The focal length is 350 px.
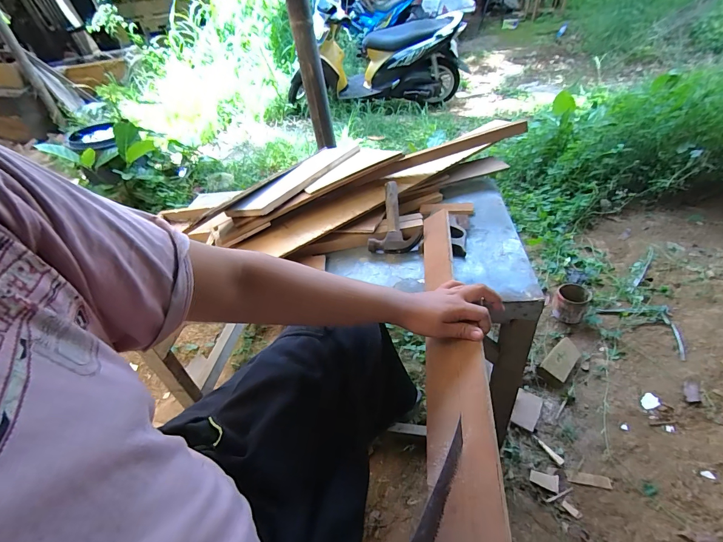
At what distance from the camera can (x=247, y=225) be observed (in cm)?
77.9

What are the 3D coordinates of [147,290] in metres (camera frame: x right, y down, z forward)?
(-0.189, 0.017, 0.310)

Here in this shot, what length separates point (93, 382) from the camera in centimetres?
23.0

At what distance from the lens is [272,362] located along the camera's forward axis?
1.739 ft

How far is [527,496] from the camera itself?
2.891 feet

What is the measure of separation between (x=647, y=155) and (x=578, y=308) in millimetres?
993

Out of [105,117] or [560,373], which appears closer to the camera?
[560,373]

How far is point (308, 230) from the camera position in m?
0.804

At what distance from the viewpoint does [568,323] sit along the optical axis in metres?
1.237

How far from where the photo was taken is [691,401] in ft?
3.241

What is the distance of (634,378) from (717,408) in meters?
0.190

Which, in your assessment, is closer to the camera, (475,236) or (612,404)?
(475,236)

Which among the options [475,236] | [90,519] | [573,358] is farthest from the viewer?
[573,358]

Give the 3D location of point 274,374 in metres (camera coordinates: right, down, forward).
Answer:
(-0.127, 0.152, 0.513)

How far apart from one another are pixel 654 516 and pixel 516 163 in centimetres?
167.4

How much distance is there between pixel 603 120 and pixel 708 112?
41.9cm

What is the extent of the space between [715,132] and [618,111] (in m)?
0.419

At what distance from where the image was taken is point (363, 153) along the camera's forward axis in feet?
3.432

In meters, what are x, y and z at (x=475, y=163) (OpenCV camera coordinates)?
(0.324, -0.303, 0.994)

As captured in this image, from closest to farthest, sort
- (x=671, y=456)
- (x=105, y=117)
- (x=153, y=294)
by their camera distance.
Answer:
(x=153, y=294), (x=671, y=456), (x=105, y=117)

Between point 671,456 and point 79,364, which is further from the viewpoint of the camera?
point 671,456

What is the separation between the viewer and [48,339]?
21.6 cm

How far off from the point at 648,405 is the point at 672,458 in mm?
141
